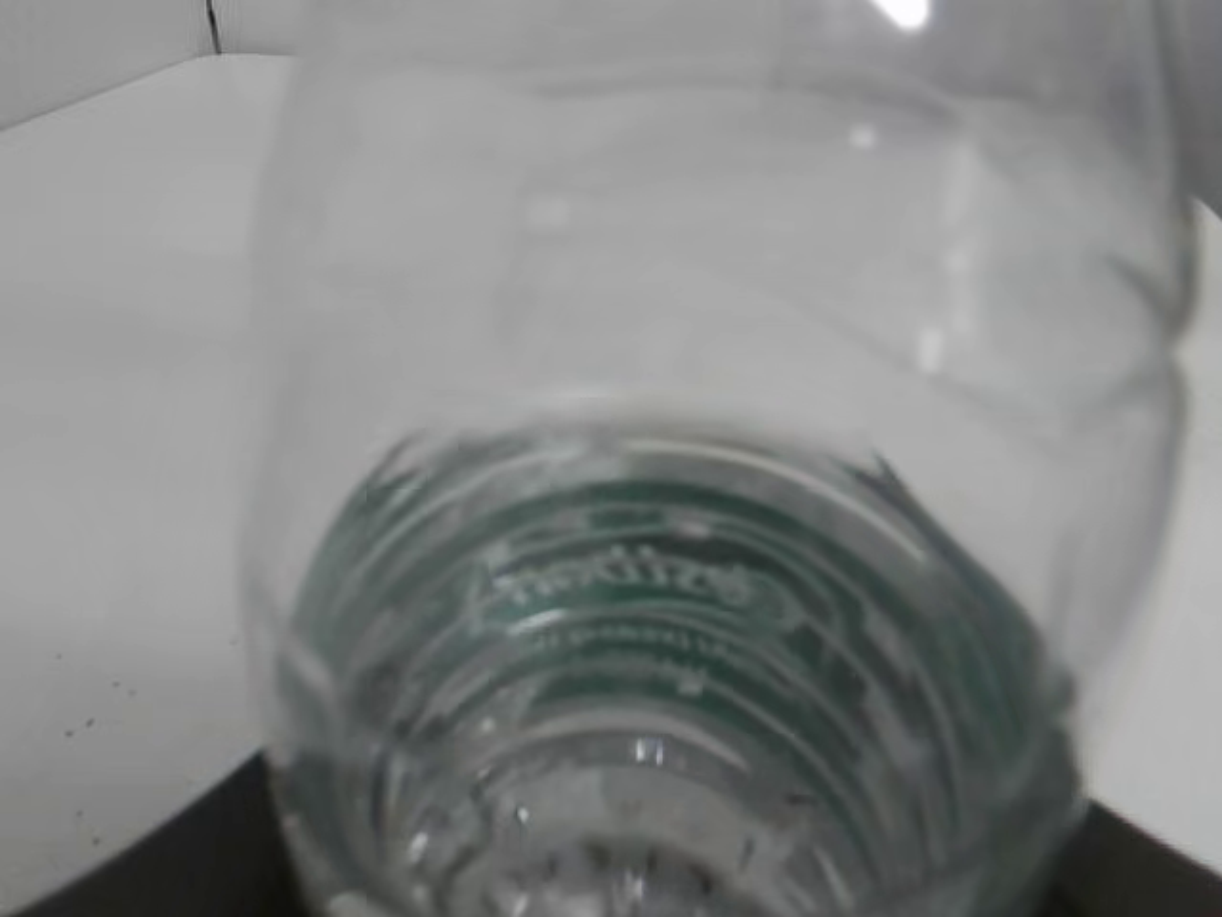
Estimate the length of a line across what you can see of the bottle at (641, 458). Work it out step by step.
Actual size ≈ 25.1 cm
Opposite edges: (256, 458), (1175, 458)
Size in pixels = 1175 - 256 = 919 px
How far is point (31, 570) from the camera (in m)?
0.210
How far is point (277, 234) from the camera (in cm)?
36.9
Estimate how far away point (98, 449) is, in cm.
24.9
